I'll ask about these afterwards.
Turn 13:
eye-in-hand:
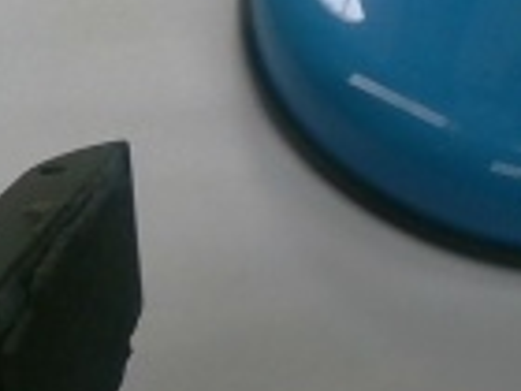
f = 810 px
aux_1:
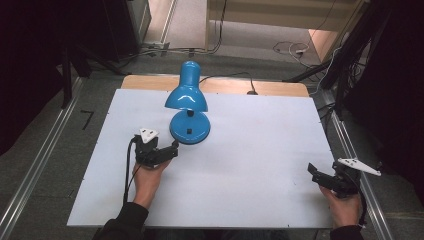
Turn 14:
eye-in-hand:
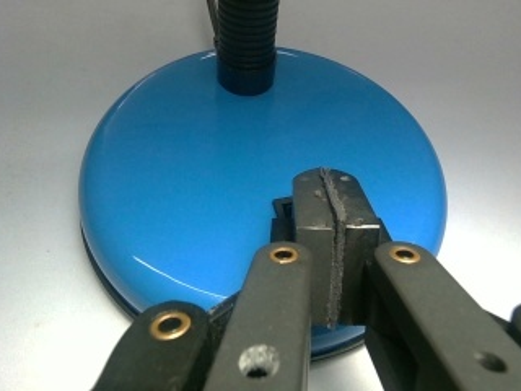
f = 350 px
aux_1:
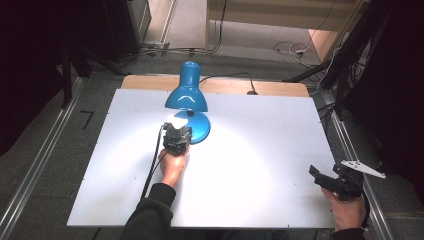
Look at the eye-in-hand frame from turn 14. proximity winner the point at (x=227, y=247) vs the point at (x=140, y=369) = point at (x=140, y=369)
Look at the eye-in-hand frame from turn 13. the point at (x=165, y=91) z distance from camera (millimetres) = 192
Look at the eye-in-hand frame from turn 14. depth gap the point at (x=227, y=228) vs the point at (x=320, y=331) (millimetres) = 22
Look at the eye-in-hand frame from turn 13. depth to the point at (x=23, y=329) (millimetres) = 71
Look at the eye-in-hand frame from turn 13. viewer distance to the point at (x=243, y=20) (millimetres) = 207
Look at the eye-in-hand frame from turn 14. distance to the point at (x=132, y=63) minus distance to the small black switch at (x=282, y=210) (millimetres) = 82
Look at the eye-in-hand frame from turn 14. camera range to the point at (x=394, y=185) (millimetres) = 126
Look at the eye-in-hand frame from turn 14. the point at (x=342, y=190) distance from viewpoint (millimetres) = 90
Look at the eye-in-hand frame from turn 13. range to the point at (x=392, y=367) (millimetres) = 154
